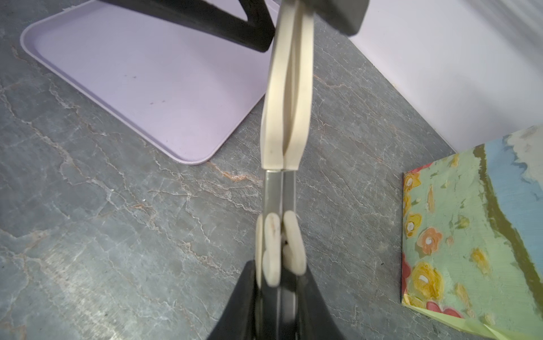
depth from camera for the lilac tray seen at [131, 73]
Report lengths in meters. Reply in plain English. About 0.265 metres from the camera.
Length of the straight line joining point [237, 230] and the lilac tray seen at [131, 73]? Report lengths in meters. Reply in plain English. roughly 0.250 metres
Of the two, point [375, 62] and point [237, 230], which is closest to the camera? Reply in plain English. It's point [237, 230].
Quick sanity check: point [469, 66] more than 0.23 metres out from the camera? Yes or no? yes
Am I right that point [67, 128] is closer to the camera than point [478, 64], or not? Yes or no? yes
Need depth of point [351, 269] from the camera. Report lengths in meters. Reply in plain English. Somewhere near 0.266 metres.
